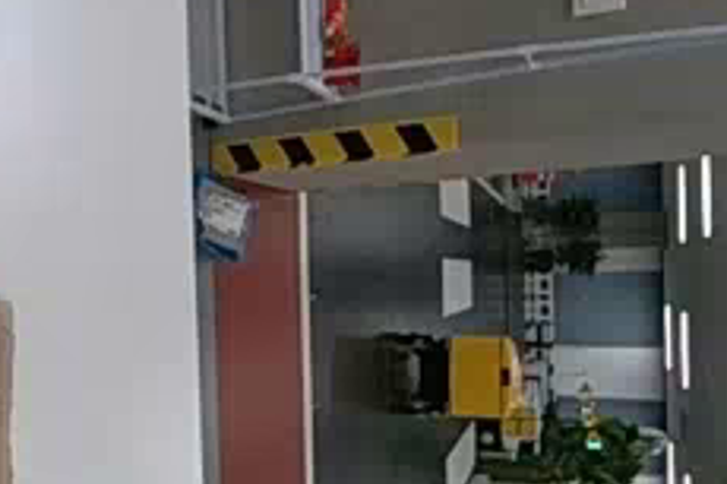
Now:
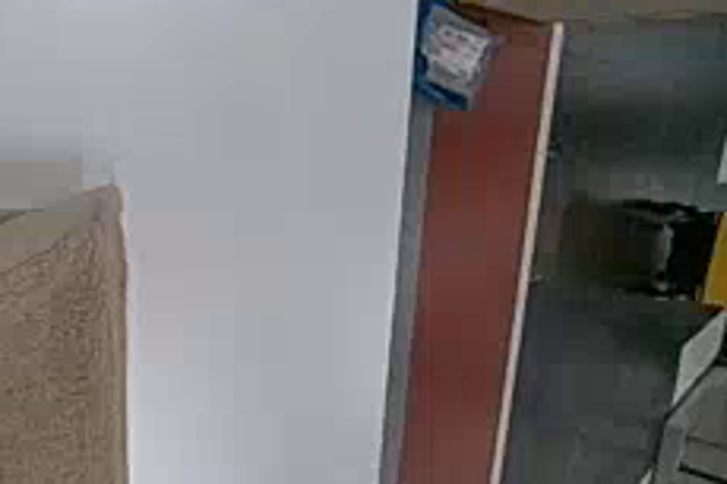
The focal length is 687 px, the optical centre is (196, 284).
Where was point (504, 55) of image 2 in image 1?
[262, 217]
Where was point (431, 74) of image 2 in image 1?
[207, 234]
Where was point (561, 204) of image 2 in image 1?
[328, 340]
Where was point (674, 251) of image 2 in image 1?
[422, 374]
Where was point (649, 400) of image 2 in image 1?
out of view
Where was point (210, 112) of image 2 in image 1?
[65, 237]
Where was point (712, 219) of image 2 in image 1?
[445, 345]
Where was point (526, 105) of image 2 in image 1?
[286, 258]
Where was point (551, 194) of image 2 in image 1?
[318, 332]
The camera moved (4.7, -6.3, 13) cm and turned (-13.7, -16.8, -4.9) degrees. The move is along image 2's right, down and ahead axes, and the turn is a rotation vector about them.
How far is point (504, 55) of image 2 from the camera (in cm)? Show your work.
Match in image 1: (262, 217)
Lens distortion: small
With the camera's turn undone = (262, 217) rotated by (13.7, 16.8, 4.9) degrees = (503, 46)
Parallax in y = 46 - 55 = -9 px, too small to triangulate
Estimated depth ≈ 233.8 cm
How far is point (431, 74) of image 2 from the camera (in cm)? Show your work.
Match in image 1: (207, 234)
Lens distortion: small
With the camera's turn undone = (207, 234) rotated by (13.7, 16.8, 4.9) degrees = (434, 65)
Parallax in y = 65 - 74 = -9 px, too small to triangulate
Estimated depth ≈ 183.4 cm
